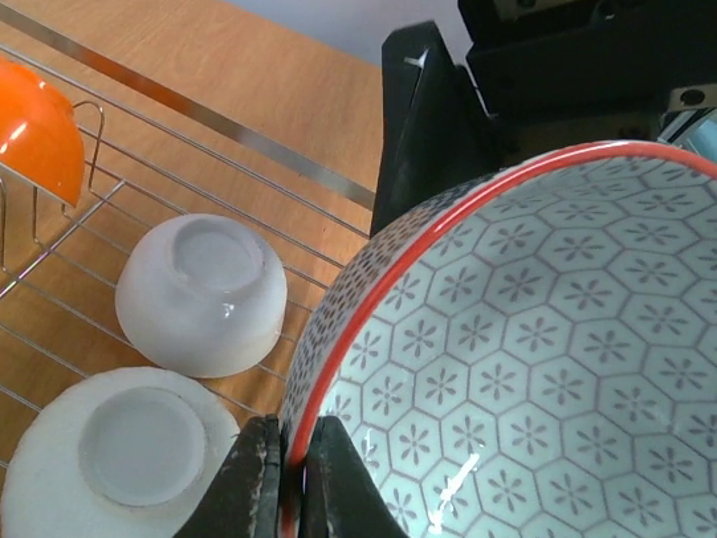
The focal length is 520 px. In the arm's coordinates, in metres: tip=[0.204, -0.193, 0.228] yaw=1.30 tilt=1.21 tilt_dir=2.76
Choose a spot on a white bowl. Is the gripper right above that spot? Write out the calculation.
White bowl: pixel (203, 282)
Spot straight below the gripper: (292, 446)
Offset right in the image ~ -0.012 m
Offset up in the image ~ 0.153 m
Image right, in the arm's axes = (cos(yaw), sin(yaw)) = (cos(1.30), sin(1.30)) = (0.267, 0.964)
Image up, in the arm's axes = (-sin(yaw), cos(yaw)) = (-0.964, 0.267)
Move = offset right * image right + offset up * image up = -0.012 * (0.267, 0.964) + 0.153 * (-0.964, 0.267) = (-0.151, 0.029) m
New position = tip + move = (0.204, -0.193) + (-0.151, 0.029) = (0.053, -0.164) m
Length of the move = sqrt((-0.151)**2 + 0.029**2) = 0.154 m
Lined up (within 0.02 m)? 0.154 >= 0.02, so no
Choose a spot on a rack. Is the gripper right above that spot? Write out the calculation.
Rack: pixel (23, 325)
Spot straight below the gripper: (292, 446)
Offset right in the image ~ -0.117 m
Offset up in the image ~ 0.151 m
Image right, in the arm's axes = (cos(yaw), sin(yaw)) = (cos(1.30), sin(1.30)) = (0.267, 0.964)
Image up, in the arm's axes = (-sin(yaw), cos(yaw)) = (-0.964, 0.267)
Move = offset right * image right + offset up * image up = -0.117 * (0.267, 0.964) + 0.151 * (-0.964, 0.267) = (-0.177, -0.072) m
New position = tip + move = (0.204, -0.193) + (-0.177, -0.072) = (0.027, -0.265) m
Length of the move = sqrt((-0.177)**2 + (-0.072)**2) = 0.191 m
Lined up (within 0.02 m)? 0.191 >= 0.02, so no
